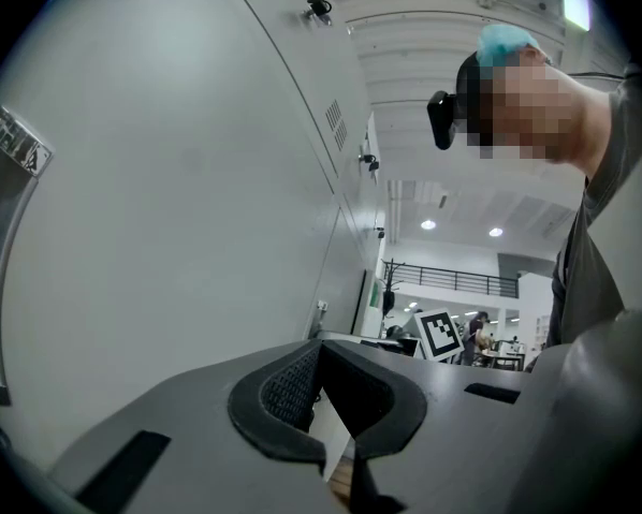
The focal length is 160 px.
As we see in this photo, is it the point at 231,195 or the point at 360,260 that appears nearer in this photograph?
the point at 231,195

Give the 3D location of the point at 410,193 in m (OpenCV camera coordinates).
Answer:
(2.538, -1.811, 4.122)

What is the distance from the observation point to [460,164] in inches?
45.35

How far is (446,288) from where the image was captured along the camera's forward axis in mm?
5047

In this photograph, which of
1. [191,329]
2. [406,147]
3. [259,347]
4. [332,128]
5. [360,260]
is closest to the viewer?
[191,329]

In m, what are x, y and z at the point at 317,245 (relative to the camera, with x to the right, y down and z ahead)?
(-0.004, -0.014, 0.196)

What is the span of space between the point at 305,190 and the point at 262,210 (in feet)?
0.21

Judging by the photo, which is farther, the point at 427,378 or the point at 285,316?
the point at 285,316

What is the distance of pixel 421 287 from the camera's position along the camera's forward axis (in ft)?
18.06

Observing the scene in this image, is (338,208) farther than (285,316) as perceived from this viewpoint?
Yes

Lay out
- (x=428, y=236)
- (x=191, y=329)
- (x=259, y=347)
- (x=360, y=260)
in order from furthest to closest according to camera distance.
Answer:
(x=428, y=236) > (x=360, y=260) > (x=259, y=347) > (x=191, y=329)

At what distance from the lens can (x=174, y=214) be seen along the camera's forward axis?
6.1 cm

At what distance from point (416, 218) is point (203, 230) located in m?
5.96

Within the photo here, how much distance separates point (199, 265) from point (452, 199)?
17.291 ft

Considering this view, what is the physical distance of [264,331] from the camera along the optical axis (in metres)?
0.13

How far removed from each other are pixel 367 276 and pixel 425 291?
6295mm

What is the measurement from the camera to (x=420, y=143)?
4.186ft

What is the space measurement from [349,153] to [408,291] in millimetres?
6507

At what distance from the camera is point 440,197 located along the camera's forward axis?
377.0 centimetres

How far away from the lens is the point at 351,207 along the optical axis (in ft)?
1.01

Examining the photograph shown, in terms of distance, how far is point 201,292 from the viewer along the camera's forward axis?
0.255 ft

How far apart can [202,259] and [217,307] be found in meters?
0.03

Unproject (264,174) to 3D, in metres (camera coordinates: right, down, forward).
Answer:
(-0.042, -0.062, 0.110)
